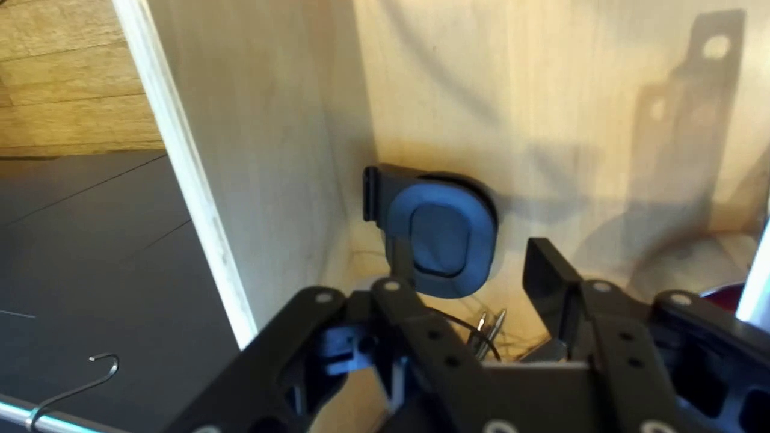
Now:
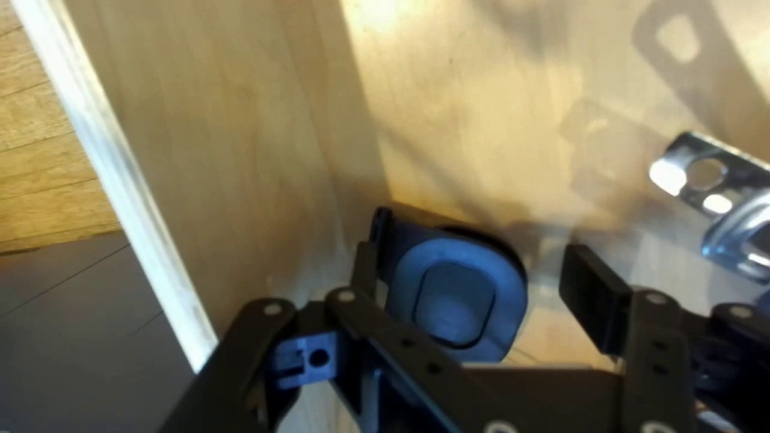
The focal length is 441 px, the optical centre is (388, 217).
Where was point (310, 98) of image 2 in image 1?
[319, 61]
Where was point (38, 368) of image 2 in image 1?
[58, 266]
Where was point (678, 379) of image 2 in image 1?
on the gripper
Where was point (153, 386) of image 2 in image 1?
[160, 294]
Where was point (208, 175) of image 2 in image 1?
[231, 119]
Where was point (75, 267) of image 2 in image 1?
[91, 180]
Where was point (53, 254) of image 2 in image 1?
[69, 165]
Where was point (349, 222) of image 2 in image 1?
[340, 168]
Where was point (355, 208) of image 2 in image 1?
[346, 158]
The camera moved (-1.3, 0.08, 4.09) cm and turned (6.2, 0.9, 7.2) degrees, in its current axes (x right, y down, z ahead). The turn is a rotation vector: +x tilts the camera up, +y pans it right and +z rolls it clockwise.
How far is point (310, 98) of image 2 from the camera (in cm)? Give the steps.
Same point in image 1: (319, 61)
Lens distortion: small
Corrected for the turn = (319, 61) rotated by (-6.2, -0.9, -7.2) degrees = (299, 122)
Parallax in y = 122 - 98 = 24 px
Pixels from centre = 122 - 217 = -95 px
Depth = (focal length * move down - pixels from centre * move ahead) / parallax = (441 * 0.08 - (-95) * 4.09) / 24 = (35.28 - (-388.55)) / 24 = 423.83 / 24 = 17.7 cm
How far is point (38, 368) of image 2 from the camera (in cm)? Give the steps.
Same point in image 1: (58, 266)
Lens distortion: small
Corrected for the turn = (58, 266) rotated by (-6.2, -0.9, -7.2) degrees = (51, 359)
Parallax in x = 51 - 38 = 13 px
Pixels from centre = 51 - 388 = -337 px
Depth = (focal length * move right - pixels from centre * move ahead) / parallax = (441 * (-1.3) - (-337) * 4.09) / 13 = (-573.3 - (-1378.33)) / 13 = 805.03 / 13 = 61.9 cm
